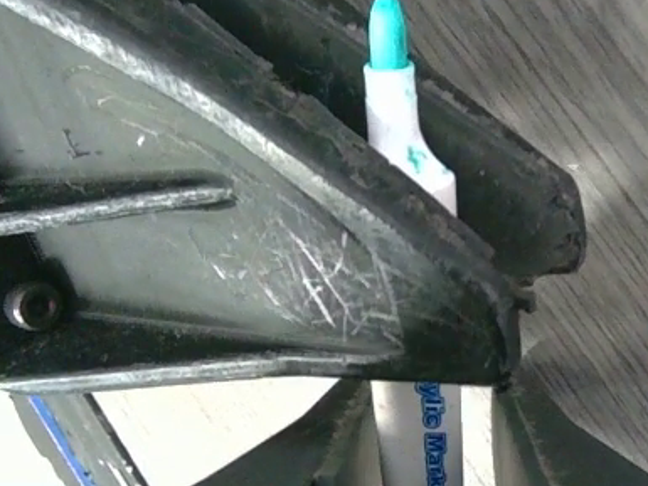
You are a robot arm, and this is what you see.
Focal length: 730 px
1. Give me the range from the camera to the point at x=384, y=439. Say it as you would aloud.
One hundred ten millimetres.
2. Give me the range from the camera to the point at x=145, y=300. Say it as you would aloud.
One hundred five millimetres.
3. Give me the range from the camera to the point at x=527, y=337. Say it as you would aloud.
One hundred thirty-seven millimetres.
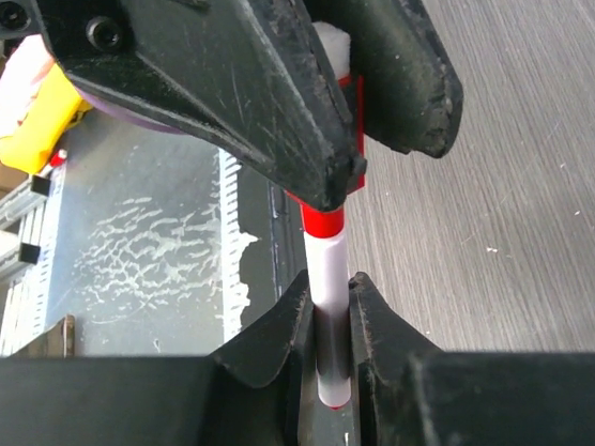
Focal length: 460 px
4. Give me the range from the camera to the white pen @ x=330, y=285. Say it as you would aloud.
One hundred nine millimetres.
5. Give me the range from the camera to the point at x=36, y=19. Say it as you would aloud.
One hundred seven millimetres.
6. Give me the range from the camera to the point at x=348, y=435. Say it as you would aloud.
Three hundred twenty-seven millimetres.
